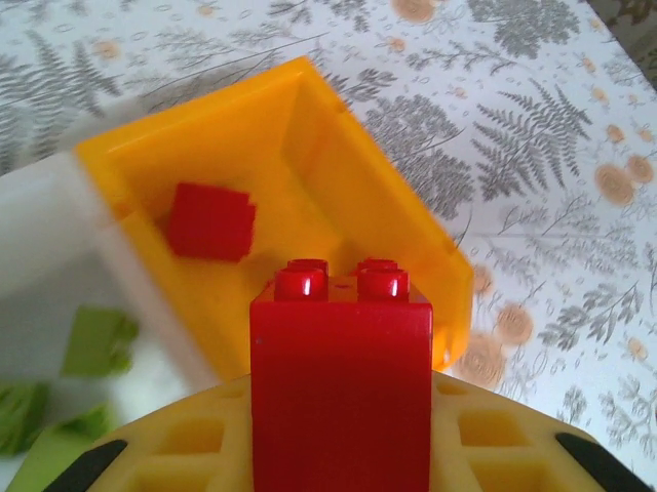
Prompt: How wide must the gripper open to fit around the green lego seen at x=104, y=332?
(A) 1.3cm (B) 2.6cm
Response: (B)

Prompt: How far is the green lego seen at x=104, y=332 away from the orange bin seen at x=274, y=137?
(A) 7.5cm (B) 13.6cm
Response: (B)

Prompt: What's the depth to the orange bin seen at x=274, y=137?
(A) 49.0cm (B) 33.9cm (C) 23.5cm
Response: (C)

